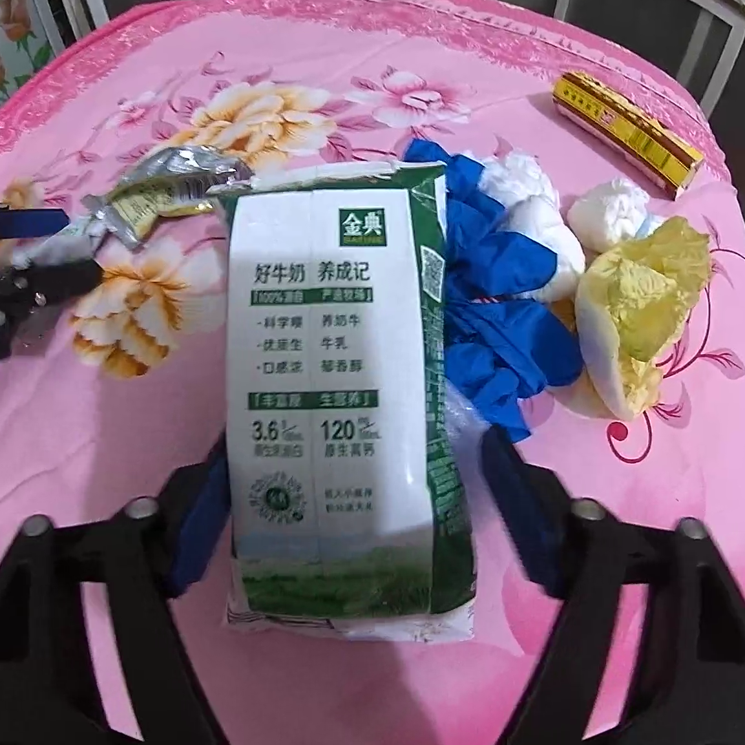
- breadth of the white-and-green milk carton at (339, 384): 5.6 cm
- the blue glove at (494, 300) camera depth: 15.4 cm
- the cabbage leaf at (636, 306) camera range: 11.6 cm
